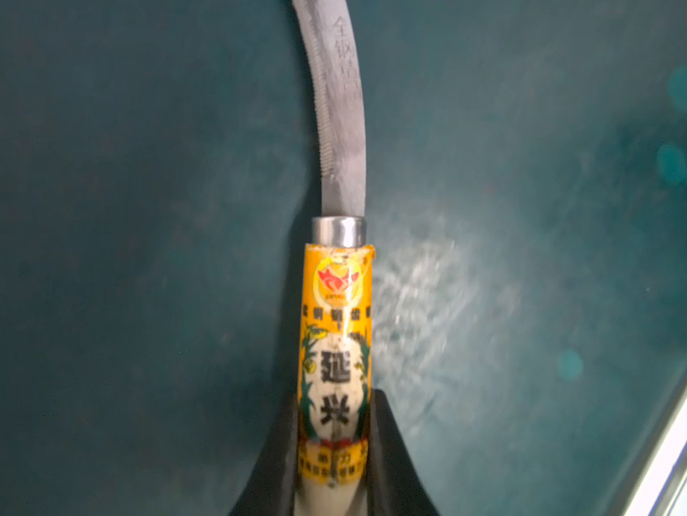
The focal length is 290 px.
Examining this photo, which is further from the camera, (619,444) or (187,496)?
(619,444)

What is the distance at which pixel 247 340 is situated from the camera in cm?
9.4

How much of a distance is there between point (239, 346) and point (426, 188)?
3.17 inches

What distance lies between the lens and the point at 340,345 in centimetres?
7.4

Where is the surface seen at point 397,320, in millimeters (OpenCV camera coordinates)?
(19, 20, 102)

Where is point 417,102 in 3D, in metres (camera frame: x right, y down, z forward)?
(0.025, -0.050, 0.099)

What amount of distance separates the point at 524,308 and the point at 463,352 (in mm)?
28

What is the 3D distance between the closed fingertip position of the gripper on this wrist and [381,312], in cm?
3.6

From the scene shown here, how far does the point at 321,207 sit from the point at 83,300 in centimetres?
7.8

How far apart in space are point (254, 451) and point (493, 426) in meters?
0.09

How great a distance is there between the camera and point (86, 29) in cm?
8.0

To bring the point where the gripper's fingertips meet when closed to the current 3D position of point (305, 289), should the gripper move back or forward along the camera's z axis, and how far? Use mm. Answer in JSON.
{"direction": "back", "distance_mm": 18}

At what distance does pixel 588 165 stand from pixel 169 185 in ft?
0.49

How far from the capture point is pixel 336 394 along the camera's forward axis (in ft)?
0.24

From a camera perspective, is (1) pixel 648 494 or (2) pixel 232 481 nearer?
(2) pixel 232 481

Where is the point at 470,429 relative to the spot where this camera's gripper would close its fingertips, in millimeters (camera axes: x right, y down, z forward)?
(51, 11, 13)

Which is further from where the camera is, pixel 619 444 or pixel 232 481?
pixel 619 444

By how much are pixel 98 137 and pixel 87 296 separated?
4.5 cm

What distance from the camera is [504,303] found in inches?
4.29

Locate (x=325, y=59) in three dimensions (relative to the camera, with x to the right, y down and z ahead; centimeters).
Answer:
(-0.5, -5.5, 8.4)

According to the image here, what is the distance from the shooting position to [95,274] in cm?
8.5

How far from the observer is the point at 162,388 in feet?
0.30

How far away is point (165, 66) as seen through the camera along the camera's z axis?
8.5 cm

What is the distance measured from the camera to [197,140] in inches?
3.46

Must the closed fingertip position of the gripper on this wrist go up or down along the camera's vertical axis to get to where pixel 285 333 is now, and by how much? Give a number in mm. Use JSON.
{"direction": "up", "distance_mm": 25}
